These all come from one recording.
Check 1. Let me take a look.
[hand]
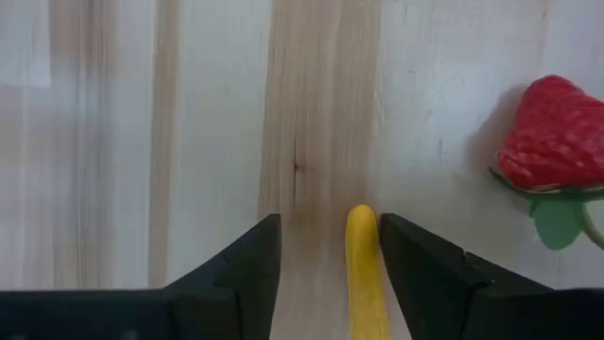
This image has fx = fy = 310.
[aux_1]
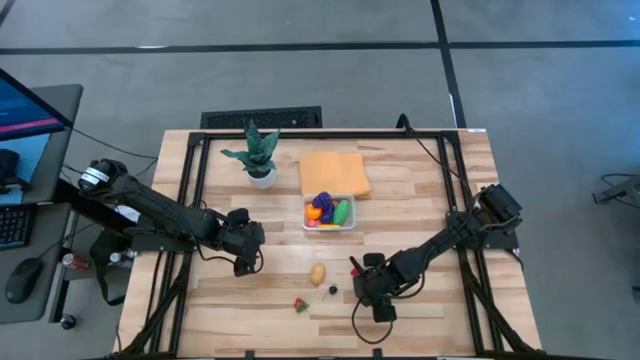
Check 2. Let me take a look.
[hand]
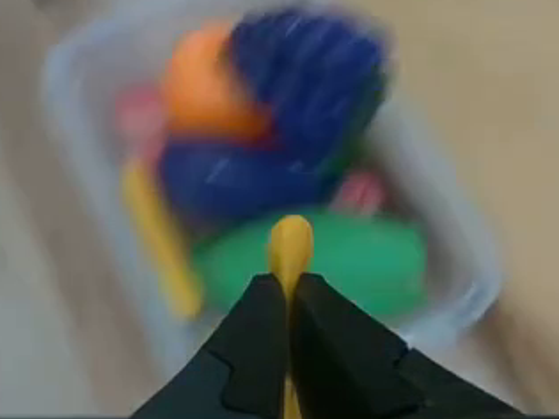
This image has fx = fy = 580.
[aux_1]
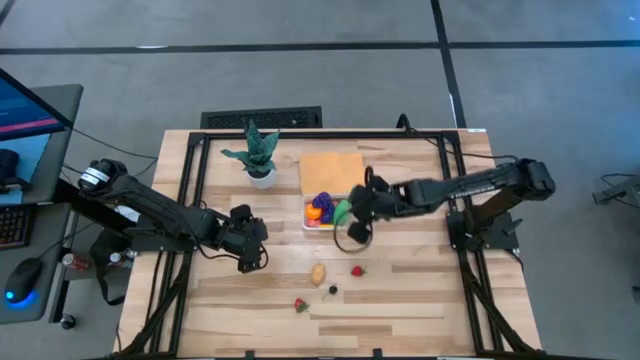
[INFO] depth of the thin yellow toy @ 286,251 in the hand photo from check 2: 4.7in
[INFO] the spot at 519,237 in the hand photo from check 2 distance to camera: 8.9in
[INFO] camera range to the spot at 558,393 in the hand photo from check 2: 9.2in
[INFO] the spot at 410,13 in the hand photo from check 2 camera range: 10.9in
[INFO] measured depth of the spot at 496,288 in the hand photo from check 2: 8.2in
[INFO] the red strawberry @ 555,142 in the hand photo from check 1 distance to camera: 3.1in
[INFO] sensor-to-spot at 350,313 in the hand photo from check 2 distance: 3.4in
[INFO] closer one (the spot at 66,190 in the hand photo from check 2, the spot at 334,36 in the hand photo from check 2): the spot at 334,36 in the hand photo from check 2
